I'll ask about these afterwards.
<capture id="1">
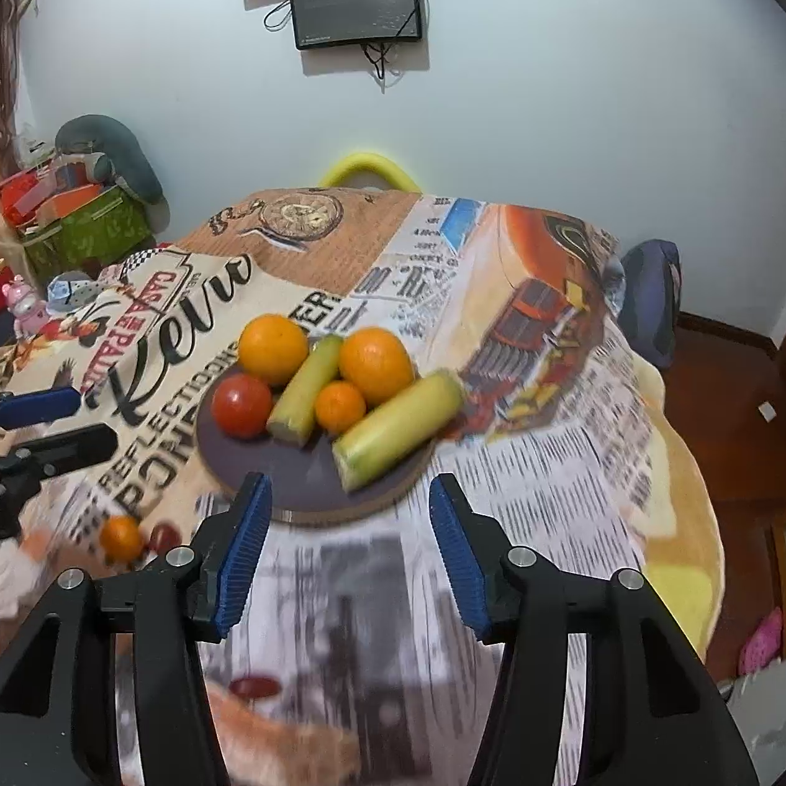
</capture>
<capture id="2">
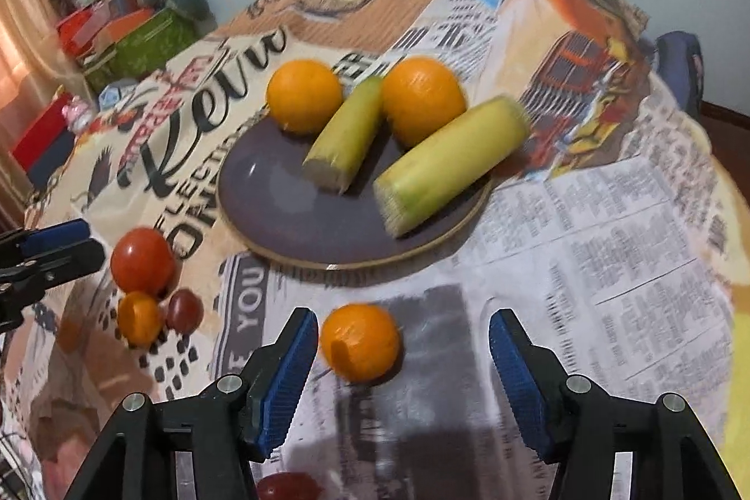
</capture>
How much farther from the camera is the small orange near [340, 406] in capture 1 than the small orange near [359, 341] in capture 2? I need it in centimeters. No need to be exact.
13 centimetres

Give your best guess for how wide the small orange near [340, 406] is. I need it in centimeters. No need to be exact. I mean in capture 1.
4 centimetres

